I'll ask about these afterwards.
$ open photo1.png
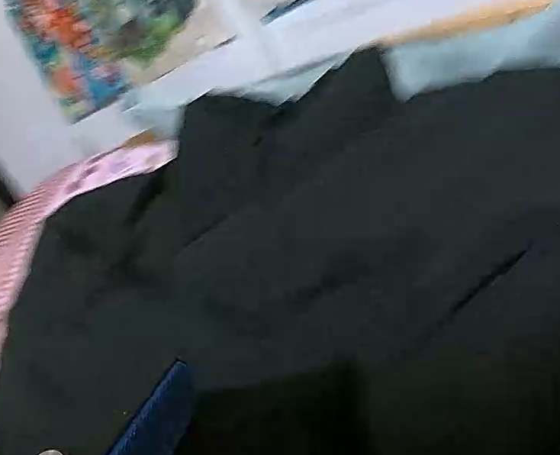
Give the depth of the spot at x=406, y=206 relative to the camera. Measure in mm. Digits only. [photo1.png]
250
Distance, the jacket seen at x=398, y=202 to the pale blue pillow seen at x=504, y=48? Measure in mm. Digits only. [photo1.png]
324
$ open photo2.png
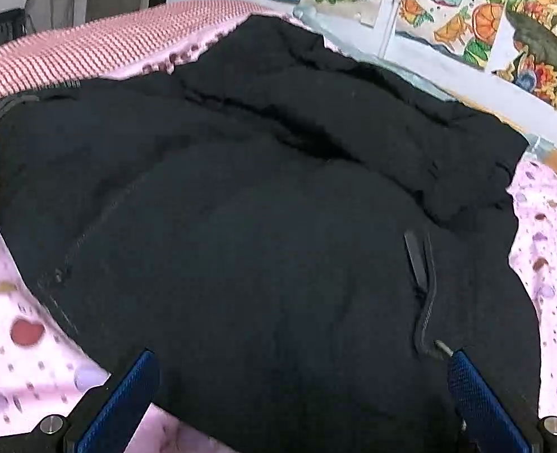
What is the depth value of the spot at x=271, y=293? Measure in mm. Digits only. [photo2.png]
166
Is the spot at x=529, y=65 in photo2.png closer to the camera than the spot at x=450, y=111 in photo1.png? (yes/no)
No
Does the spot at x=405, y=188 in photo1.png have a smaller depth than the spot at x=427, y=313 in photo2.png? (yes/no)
No
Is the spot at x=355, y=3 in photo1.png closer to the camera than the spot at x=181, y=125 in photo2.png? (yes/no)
No
